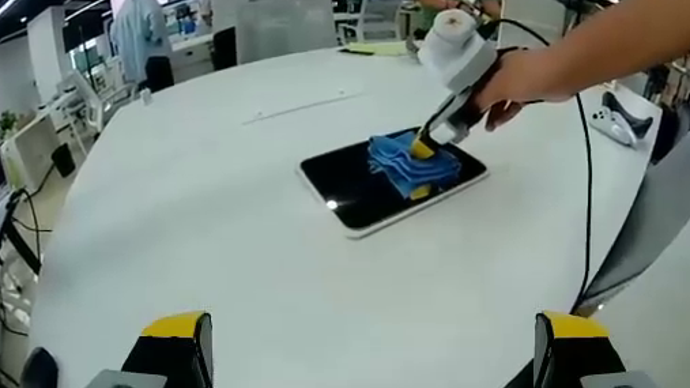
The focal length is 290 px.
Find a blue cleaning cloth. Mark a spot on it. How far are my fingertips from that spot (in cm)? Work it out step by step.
Where the fingertips would meet: pixel (359, 302), depth ≈ 12.4 cm
Blue cleaning cloth: pixel (392, 159), depth ≈ 38.9 cm
Forward = object depth - fingertip depth = 38.9 - 12.4 = 26.5 cm
Right of the fingertips ≈ 3.9 cm
Down from the fingertips ≈ -9.3 cm
Straight-line distance = sqrt(forward^2 + right^2 + down^2) = sqrt(26.5^2 + 3.9^2 + (-9.3)^2) = 28.4 cm
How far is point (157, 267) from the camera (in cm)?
26.2
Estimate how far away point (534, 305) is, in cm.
22.9
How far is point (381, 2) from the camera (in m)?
2.514
